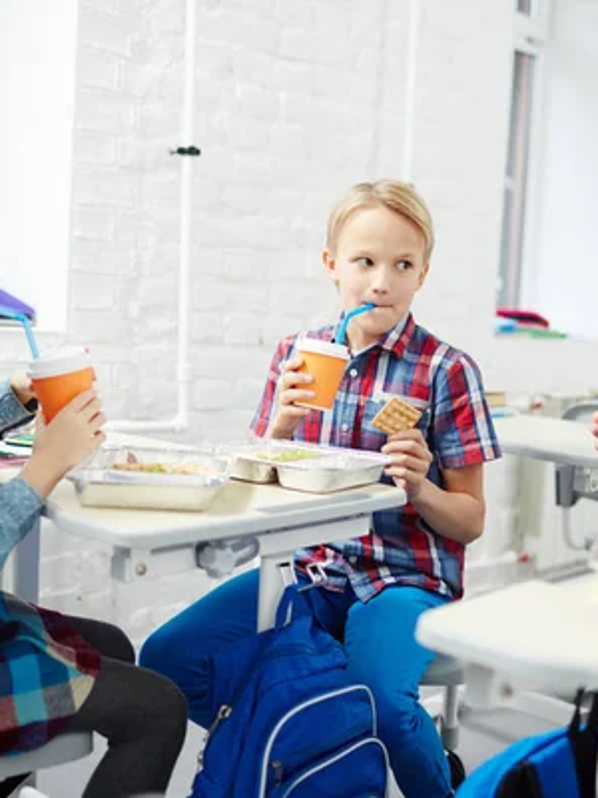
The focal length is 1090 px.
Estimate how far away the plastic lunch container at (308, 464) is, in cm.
170.9
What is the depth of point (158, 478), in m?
1.477
